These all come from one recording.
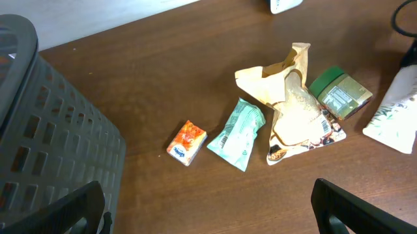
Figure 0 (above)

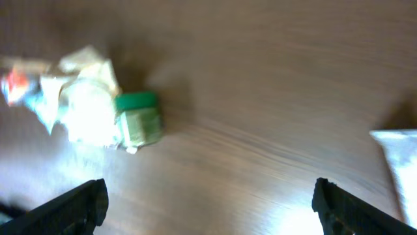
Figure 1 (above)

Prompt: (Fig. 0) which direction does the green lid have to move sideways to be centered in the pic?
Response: left

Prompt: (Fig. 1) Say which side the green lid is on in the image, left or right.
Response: left

